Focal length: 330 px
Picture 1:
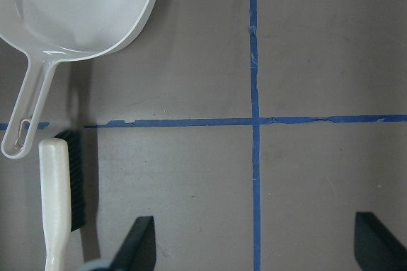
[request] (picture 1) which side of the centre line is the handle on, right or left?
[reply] left
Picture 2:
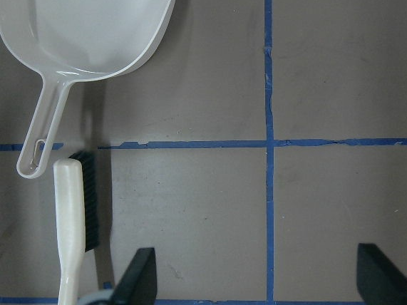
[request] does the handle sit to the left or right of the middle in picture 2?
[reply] left
